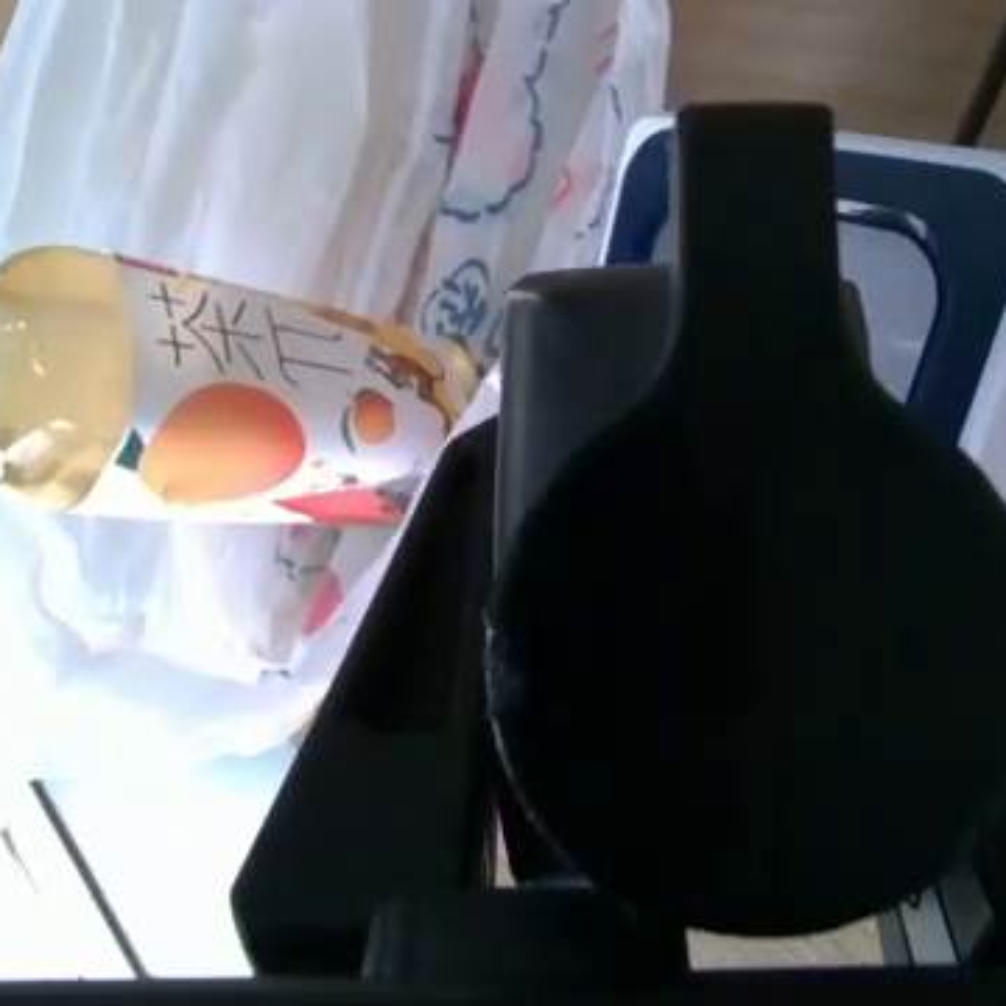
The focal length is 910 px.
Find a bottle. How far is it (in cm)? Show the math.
Position in the image: (152, 392)
Edge pixels: (99, 513), (161, 266)
Size in the image = sqrt((161 - 99)^2 + (513 - 266)^2) = 255 px
True size: about 6.7 cm
Distance from the camera = focal length * true size / size in the image = 910 * 6.7 / 255 = 23.9 cm
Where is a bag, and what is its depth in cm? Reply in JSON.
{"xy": [342, 152], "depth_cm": 34.6}
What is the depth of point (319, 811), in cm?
7.2
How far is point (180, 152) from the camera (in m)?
0.309
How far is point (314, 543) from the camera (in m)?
0.359
